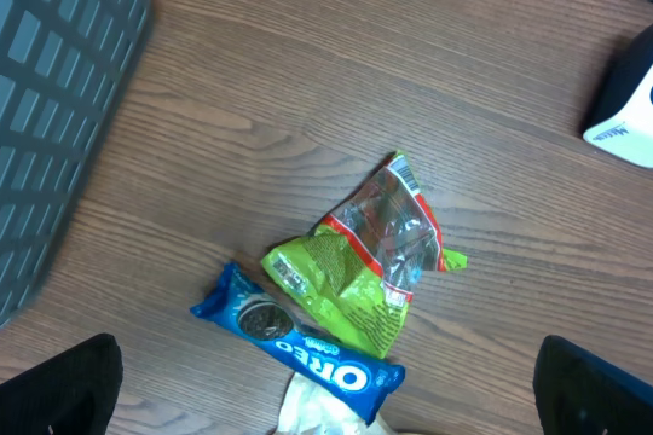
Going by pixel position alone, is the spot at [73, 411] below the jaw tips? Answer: Yes.
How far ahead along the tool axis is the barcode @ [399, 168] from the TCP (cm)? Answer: Approximately 26.9 centimetres.
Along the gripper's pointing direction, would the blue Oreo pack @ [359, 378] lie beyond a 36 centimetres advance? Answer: No.
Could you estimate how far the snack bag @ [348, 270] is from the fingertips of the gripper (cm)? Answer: Approximately 25.2 centimetres.
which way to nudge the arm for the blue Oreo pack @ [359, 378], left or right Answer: Right.
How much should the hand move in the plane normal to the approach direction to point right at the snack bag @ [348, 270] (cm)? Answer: Right 2.4 centimetres; down 12.0 centimetres.
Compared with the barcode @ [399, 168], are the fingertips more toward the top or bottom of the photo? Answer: Bottom.
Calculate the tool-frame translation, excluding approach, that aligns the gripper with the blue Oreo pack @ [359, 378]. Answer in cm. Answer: Right 3.3 centimetres; down 20.4 centimetres.
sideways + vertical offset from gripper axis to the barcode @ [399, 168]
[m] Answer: Right 0.070 metres; down 0.044 metres.
